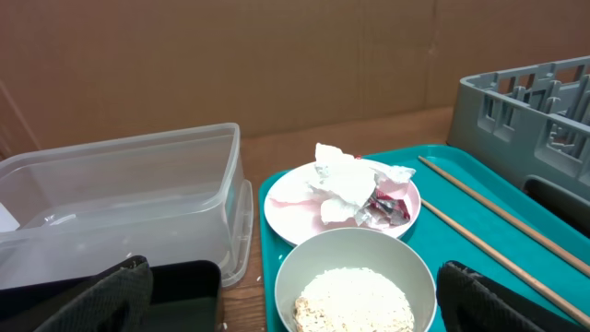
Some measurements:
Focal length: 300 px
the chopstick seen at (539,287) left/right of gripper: Right.
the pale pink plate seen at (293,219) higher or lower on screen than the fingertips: Higher.
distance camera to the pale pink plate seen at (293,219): 365 mm.
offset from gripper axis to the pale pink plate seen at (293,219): 2 mm left and 146 mm down.
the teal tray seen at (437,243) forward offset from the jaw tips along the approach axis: 173 mm.
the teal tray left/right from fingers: 148 mm right.
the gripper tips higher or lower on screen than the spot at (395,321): Higher.
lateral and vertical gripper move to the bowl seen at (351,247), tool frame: 52 mm right and 117 mm down.
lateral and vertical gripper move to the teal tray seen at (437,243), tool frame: 148 mm right and 135 mm down.
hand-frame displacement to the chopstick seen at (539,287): 205 mm right, 127 mm down and 108 mm forward.
